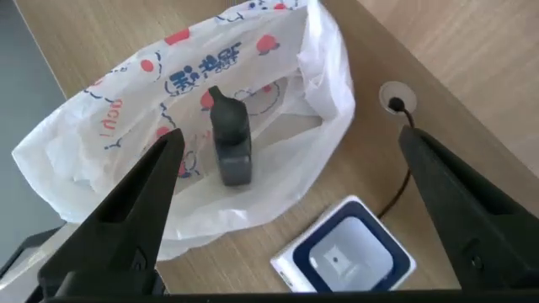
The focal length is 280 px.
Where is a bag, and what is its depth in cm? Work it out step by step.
Location: (126, 109)
Endpoints: (153, 44), (238, 229)
Size in pixels = √((238 - 153)² + (229 - 44)²) = 204 px
Real size ≈ 19.3 cm
Distance from the camera = focal length · real size / size in pixels = 280 · 19.3 / 204 = 26.5 cm
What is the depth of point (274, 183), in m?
0.30
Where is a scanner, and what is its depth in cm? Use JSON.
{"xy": [345, 257], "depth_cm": 27.1}
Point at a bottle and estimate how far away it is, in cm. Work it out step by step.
Location: (229, 143)
Endpoints: (213, 138), (250, 132)
Size in pixels = √((250 - 213)² + (138 - 132)²) = 37 px
Real size ≈ 3.7 cm
Distance from the camera = focal length · real size / size in pixels = 280 · 3.7 / 37 = 28.0 cm
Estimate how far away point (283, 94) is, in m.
0.38
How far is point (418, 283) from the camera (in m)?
0.33
